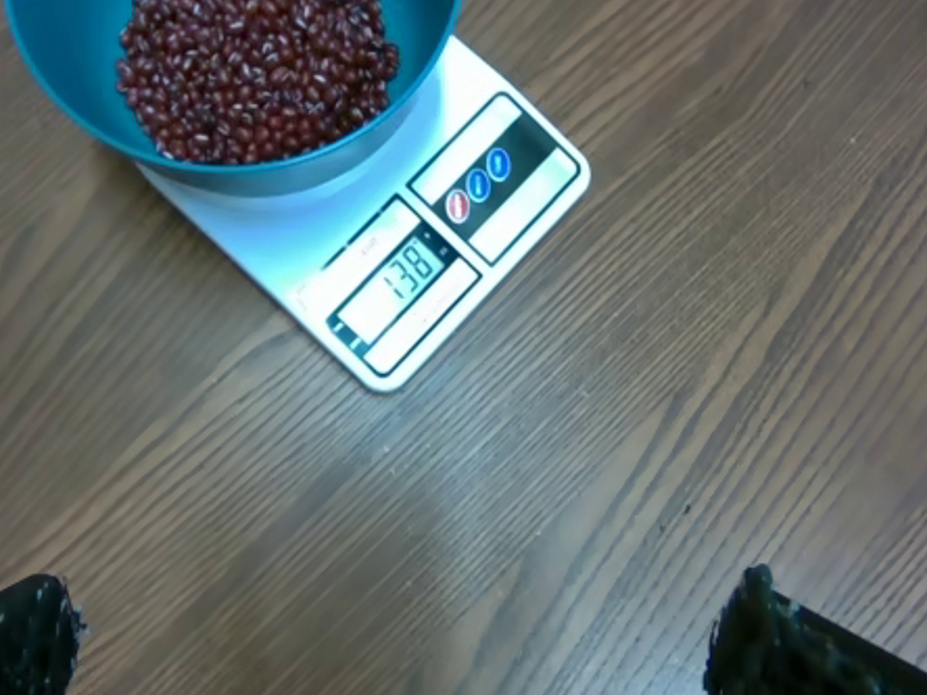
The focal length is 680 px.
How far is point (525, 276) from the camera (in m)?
0.333
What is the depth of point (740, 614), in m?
0.091
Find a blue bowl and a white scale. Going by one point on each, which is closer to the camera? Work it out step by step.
Blue bowl: at (57, 46), depth ~ 25.6 cm
White scale: at (383, 249), depth ~ 31.3 cm
Compare the depths: 25.6 < 31.3
Closer: blue bowl
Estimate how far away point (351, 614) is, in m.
0.308
